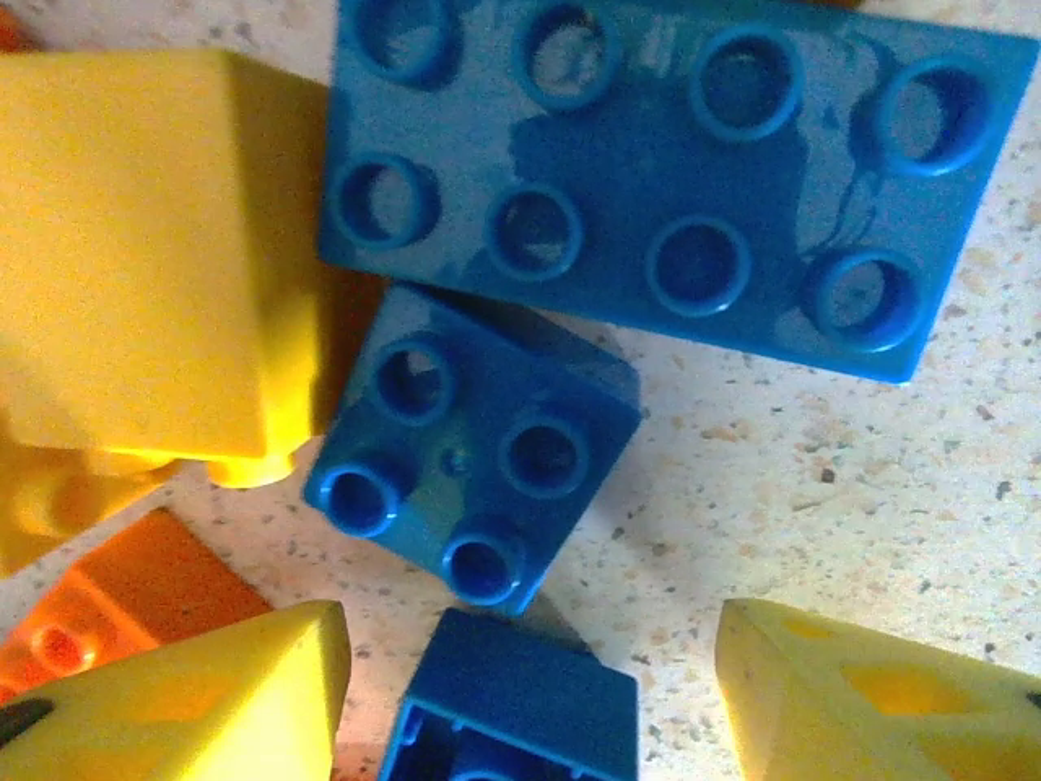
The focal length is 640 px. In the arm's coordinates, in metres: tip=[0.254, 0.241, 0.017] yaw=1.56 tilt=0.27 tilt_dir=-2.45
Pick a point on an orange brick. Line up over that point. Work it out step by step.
Orange brick: at (150, 589)
Where the gripper would land: (540, 603)
Gap right in the picture ≈ -0.057 m
Gap up in the picture ≈ 0.005 m
Picture right, in the arm's axes = (cos(yaw), sin(yaw)) = (cos(1.56), sin(1.56)) = (0.011, 1.000)
Picture up, in the arm's axes = (-sin(yaw), cos(yaw)) = (-1.000, 0.011)
Move = gap right * picture right + gap up * picture up = -0.057 * (0.011, 1.000) + 0.005 * (-1.000, 0.011) = (-0.006, -0.057) m
New position = tip + move = (0.254, 0.241) + (-0.006, -0.057) = (0.248, 0.184) m
Distance to move = sqrt((-0.006)^2 + (-0.057)^2) = 0.057 m
Lined up already (within 0.02 m)? 0.057 >= 0.02, so no
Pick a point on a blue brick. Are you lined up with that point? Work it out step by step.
Blue brick: at (757, 174)
Where the gripper would land: (540, 603)
Gap right in the picture ≈ 0.024 m
Gap up in the picture ≈ 0.061 m
Picture right, in the arm's axes = (cos(yaw), sin(yaw)) = (cos(1.56), sin(1.56)) = (0.011, 1.000)
Picture up, in the arm's axes = (-sin(yaw), cos(yaw)) = (-1.000, 0.011)
Move = gap right * picture right + gap up * picture up = 0.024 * (0.011, 1.000) + 0.061 * (-1.000, 0.011) = (-0.061, 0.025) m
New position = tip + move = (0.254, 0.241) + (-0.061, 0.025) = (0.193, 0.266) m
Distance to move = sqrt((-0.061)^2 + 0.025^2) = 0.066 m
Lined up (within 0.02 m)? 0.066 >= 0.02, so no
